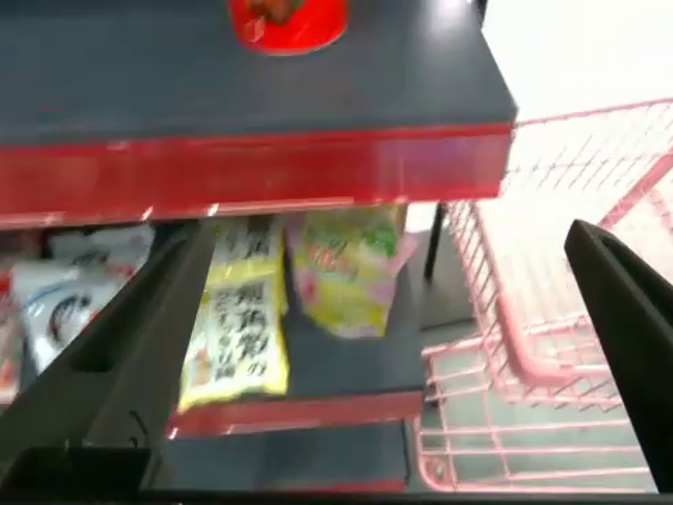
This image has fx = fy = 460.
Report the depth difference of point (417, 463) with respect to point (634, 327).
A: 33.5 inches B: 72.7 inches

A

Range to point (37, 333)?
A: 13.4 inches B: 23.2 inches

B

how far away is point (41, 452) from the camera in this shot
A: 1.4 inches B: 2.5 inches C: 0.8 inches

B

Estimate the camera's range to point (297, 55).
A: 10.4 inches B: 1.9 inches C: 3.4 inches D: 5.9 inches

A

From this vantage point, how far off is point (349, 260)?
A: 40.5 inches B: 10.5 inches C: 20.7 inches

C

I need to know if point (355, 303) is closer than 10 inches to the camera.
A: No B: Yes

A

